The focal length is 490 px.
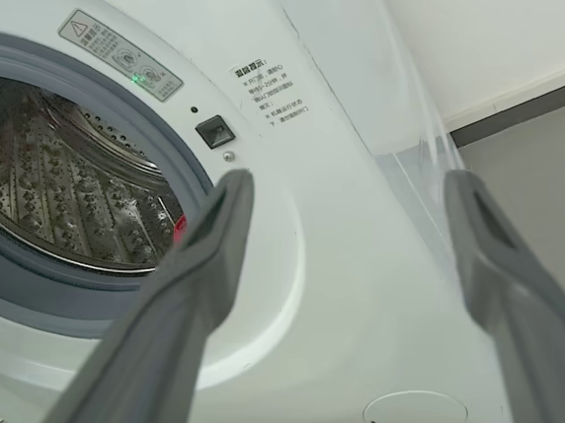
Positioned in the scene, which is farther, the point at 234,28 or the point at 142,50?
the point at 142,50

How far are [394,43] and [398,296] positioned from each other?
15.57 inches

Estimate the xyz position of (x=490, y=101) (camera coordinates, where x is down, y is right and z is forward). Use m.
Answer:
(-0.220, 0.413, 0.911)

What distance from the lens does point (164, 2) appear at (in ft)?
0.942

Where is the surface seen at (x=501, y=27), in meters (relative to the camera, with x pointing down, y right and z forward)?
(-0.337, 0.398, 0.816)

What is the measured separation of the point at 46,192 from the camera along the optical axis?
795 mm

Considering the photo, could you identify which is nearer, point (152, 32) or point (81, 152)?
point (152, 32)

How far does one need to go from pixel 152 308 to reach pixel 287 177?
0.924 feet

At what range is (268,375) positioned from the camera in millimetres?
528

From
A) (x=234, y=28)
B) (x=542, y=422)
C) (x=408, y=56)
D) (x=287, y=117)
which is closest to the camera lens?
(x=542, y=422)

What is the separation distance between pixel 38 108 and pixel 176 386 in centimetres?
87.0

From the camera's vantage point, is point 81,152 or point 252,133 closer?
point 252,133

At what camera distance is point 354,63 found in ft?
1.282

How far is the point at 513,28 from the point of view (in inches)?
31.97

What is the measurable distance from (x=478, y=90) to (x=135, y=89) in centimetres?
75.1

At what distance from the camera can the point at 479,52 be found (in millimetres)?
854

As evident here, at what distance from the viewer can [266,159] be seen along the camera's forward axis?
37.4cm

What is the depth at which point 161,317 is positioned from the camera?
80 mm

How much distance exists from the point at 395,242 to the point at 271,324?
6.91 inches

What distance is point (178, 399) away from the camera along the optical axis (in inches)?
3.01

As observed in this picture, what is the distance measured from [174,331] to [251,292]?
1.344 feet

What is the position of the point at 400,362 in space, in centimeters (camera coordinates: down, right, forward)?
(14.9, 11.7, 48.8)

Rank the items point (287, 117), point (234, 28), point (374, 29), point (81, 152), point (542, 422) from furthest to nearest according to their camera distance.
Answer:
point (81, 152)
point (374, 29)
point (287, 117)
point (234, 28)
point (542, 422)
